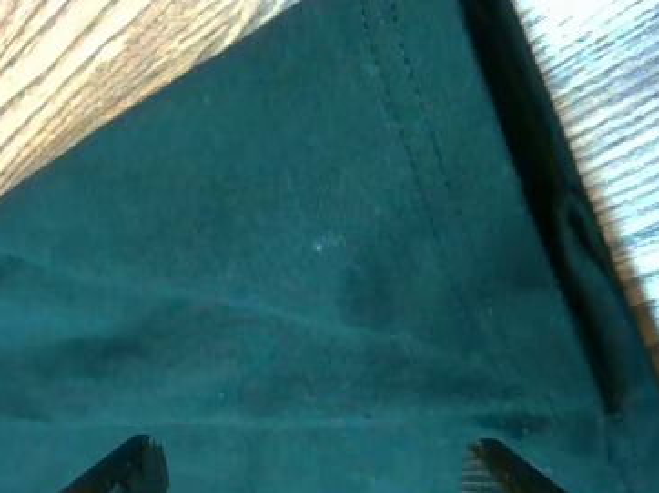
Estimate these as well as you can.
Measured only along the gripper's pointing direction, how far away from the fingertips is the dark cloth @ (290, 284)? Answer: It's 7.5 cm.
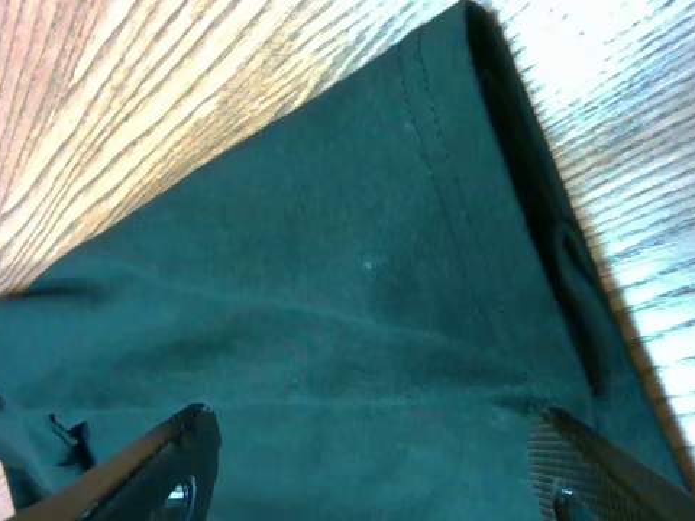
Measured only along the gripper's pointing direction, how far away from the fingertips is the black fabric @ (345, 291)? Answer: It's 7.5 cm.
